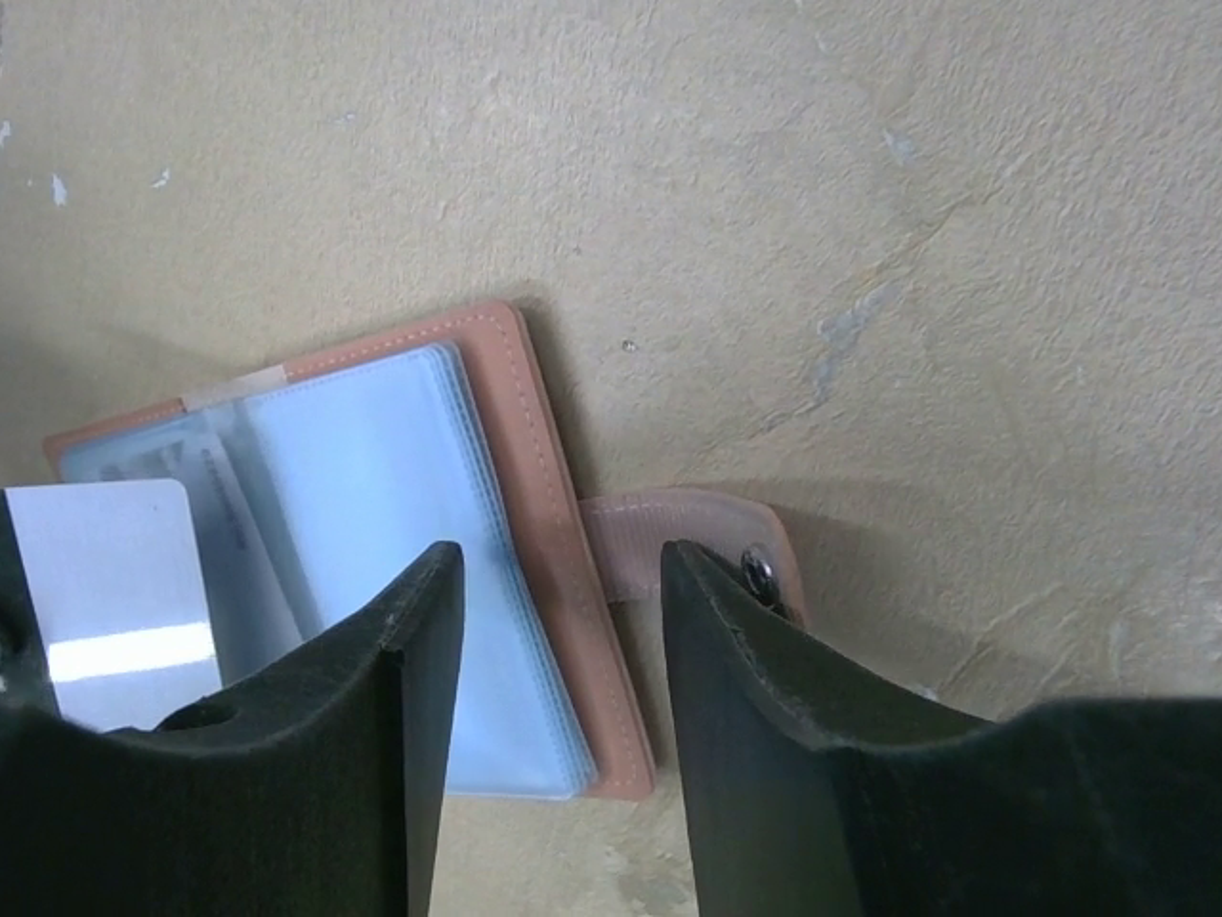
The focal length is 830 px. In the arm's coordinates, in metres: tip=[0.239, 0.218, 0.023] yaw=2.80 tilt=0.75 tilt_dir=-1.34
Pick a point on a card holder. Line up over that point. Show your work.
Card holder: at (543, 488)
Where the gripper would land: (583, 540)
Offset right in the image ≈ -0.009 m
Offset up in the image ≈ 0.010 m
Image right, in the arm's axes = (cos(yaw), sin(yaw)) = (cos(2.80), sin(2.80)) = (-0.942, 0.335)
Image up, in the arm's axes = (-sin(yaw), cos(yaw)) = (-0.335, -0.942)
Move = offset right · image right + offset up · image up = -0.009 · (-0.942, 0.335) + 0.010 · (-0.335, -0.942) = (0.005, -0.012) m
New position = tip + move = (0.239, 0.218) + (0.005, -0.012) = (0.244, 0.206) m
Distance to move = √(0.005² + (-0.012)²) = 0.013 m
Lined up before moving (within 0.02 m)? 0.013 < 0.02, so yes
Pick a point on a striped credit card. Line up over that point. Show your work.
Striped credit card: at (96, 575)
Where the gripper would land: (583, 540)
Offset right in the image ≈ -0.097 m
Offset up in the image ≈ -0.013 m
Image right, in the arm's axes = (cos(yaw), sin(yaw)) = (cos(2.80), sin(2.80)) = (-0.942, 0.335)
Image up, in the arm's axes = (-sin(yaw), cos(yaw)) = (-0.335, -0.942)
Move = offset right · image right + offset up · image up = -0.097 · (-0.942, 0.335) + (-0.013) · (-0.335, -0.942) = (0.096, -0.020) m
New position = tip + move = (0.239, 0.218) + (0.096, -0.020) = (0.335, 0.198) m
Distance to move = √(0.096² + (-0.020)²) = 0.098 m
Lined up before moving (within 0.02 m)? 0.098 ≥ 0.02, so no
